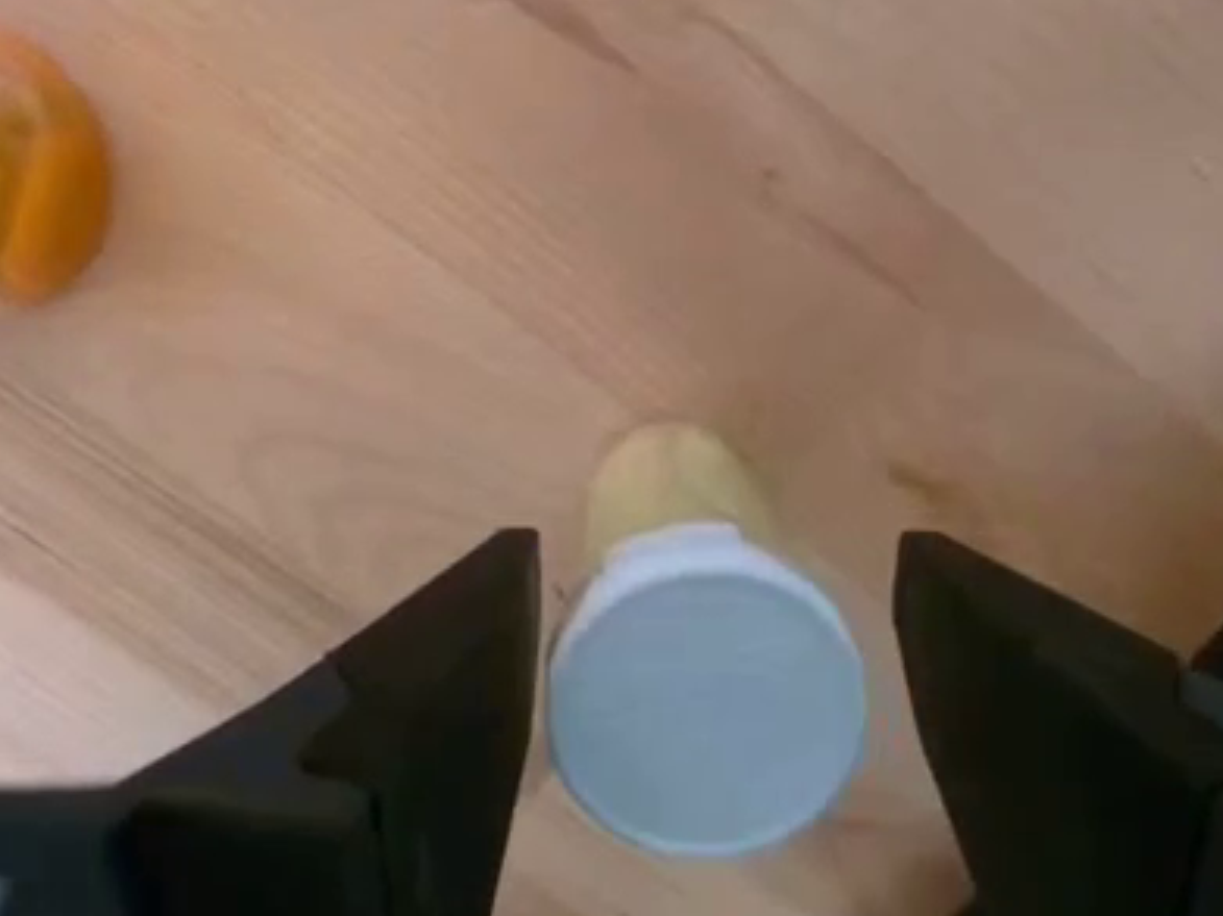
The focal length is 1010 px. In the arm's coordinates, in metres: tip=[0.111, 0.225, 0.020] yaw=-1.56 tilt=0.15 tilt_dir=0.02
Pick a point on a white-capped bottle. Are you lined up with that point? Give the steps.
White-capped bottle: at (702, 692)
Where the gripper would land: (732, 569)
Offset right in the picture ≈ -0.005 m
Offset up in the picture ≈ 0.000 m
Picture right, in the arm's axes = (cos(yaw), sin(yaw)) = (cos(-1.56), sin(-1.56)) = (0.011, -1.000)
Picture up, in the arm's axes = (-sin(yaw), cos(yaw)) = (1.000, 0.011)
Move = offset right × picture right + offset up × picture up = -0.005 × (0.011, -1.000) + 0.000 × (1.000, 0.011) = (0.000, 0.005) m
Goal = tip + move = (0.111, 0.225) + (0.000, 0.005) = (0.111, 0.230) m
Length of the move = √(0.000² + 0.005²) = 0.005 m
Lined up (within 0.02 m)? 0.005 < 0.02, so yes
